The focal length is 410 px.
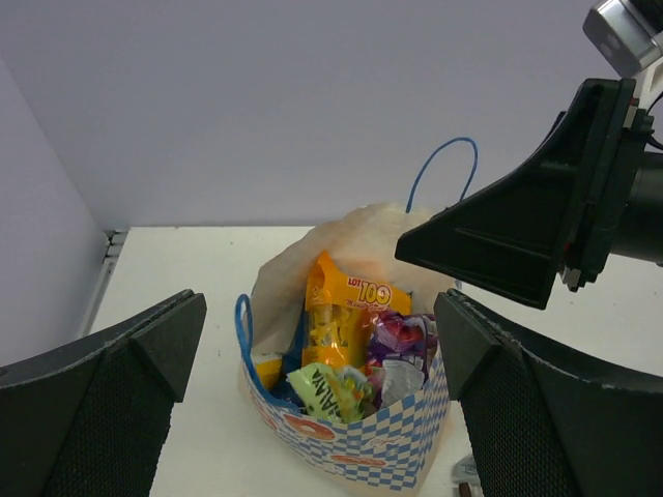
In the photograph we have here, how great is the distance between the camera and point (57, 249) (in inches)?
25.23

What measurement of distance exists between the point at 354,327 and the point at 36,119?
56.1cm

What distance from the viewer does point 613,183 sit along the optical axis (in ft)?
0.612

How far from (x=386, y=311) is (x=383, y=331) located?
4.2 centimetres

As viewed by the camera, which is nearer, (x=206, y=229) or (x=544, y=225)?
(x=544, y=225)

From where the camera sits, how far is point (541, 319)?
2.256ft

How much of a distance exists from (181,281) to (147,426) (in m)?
0.633

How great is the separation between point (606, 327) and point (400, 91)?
525 mm

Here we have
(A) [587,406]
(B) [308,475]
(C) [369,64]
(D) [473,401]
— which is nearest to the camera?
(A) [587,406]

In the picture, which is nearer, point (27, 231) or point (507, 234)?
point (507, 234)

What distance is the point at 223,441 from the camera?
546mm

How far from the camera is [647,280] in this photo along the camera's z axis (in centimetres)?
74.9

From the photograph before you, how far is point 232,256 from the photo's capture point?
0.749 metres

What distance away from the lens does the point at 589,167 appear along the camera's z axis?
17.3 cm

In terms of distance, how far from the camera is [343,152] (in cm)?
67.7

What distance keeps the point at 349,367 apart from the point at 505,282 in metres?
0.295

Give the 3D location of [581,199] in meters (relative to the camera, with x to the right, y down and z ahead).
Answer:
(0.109, -0.024, 0.180)

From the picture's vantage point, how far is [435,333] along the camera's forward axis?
0.491 meters

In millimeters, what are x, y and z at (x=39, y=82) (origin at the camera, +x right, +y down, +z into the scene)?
(-417, -237, 558)

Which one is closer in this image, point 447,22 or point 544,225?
point 544,225

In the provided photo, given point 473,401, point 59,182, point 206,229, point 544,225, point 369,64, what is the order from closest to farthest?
1. point 473,401
2. point 544,225
3. point 369,64
4. point 59,182
5. point 206,229

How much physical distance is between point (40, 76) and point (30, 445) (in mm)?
654

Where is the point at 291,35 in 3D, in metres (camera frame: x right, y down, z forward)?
(-0.062, -0.285, 0.529)
